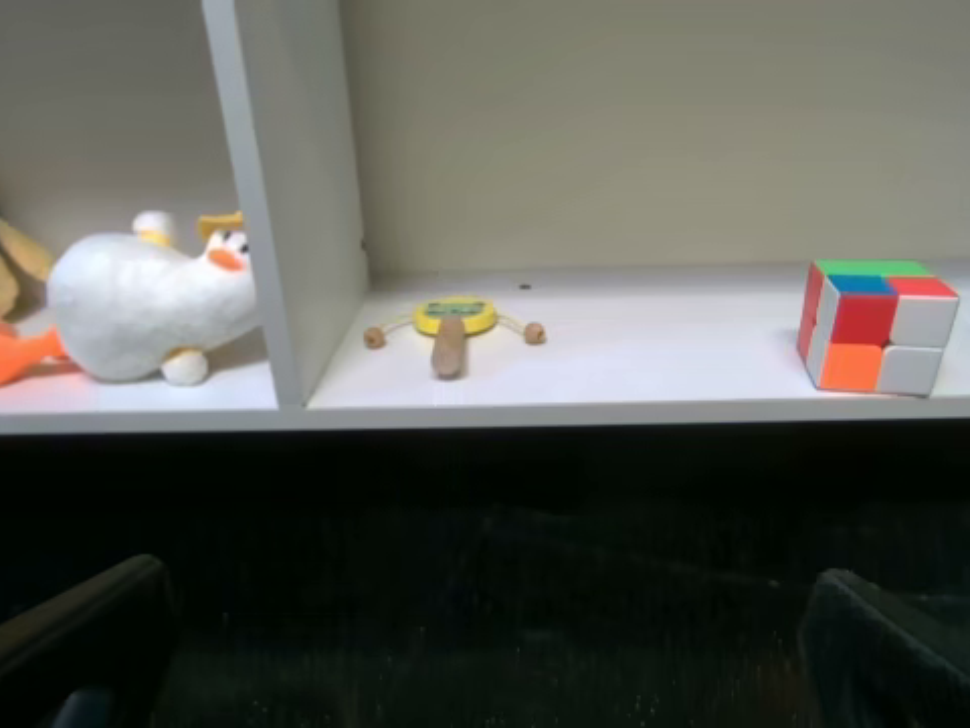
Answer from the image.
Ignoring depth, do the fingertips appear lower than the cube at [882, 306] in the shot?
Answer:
yes
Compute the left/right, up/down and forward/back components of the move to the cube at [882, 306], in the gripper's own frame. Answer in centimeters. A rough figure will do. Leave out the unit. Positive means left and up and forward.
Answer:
(-17, -4, 19)
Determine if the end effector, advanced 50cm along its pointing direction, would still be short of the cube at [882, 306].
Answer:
no
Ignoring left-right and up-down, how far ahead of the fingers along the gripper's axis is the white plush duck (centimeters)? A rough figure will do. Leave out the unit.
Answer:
22
